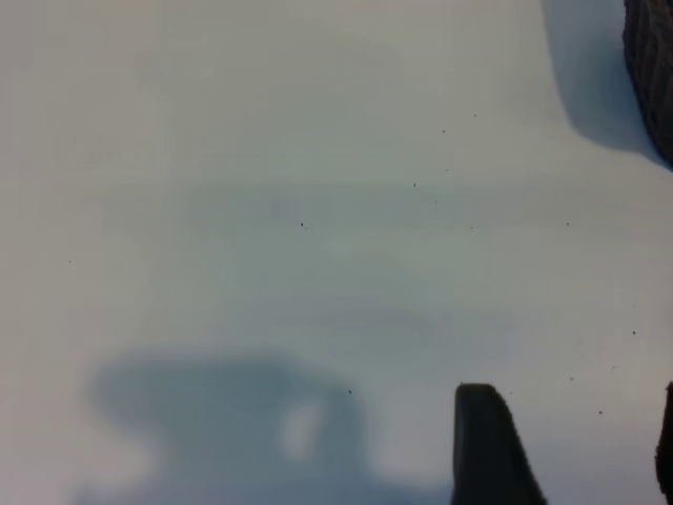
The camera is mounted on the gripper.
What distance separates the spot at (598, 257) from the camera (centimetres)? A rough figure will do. Somewhere near 36 centimetres.
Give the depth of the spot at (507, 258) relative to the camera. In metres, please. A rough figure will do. Maybe 0.36 metres.
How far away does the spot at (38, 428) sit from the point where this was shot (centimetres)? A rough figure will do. Estimated at 31 centimetres.
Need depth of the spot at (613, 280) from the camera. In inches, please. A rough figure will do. It's roughly 14 inches from the lens.
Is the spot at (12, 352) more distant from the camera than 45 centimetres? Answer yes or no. no
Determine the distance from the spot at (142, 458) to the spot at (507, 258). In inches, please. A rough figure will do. They're about 10 inches apart.
